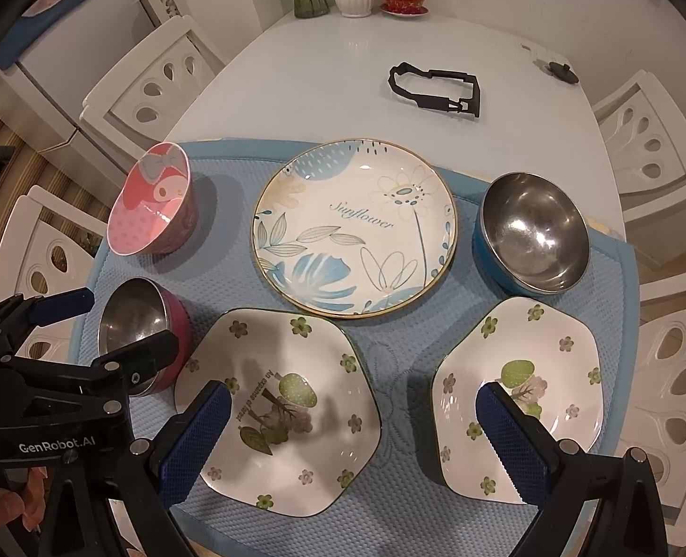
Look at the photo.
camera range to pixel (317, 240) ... 30 centimetres
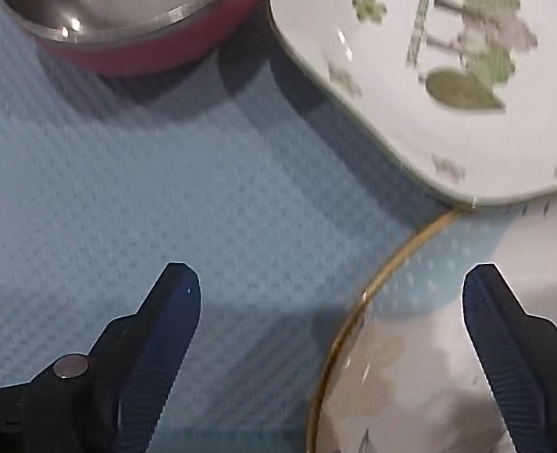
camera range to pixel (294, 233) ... 19 centimetres
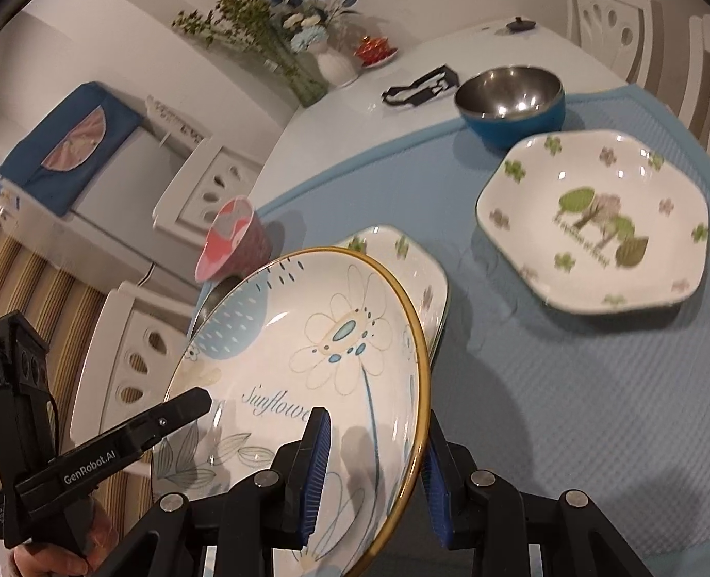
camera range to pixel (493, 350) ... 20 centimetres
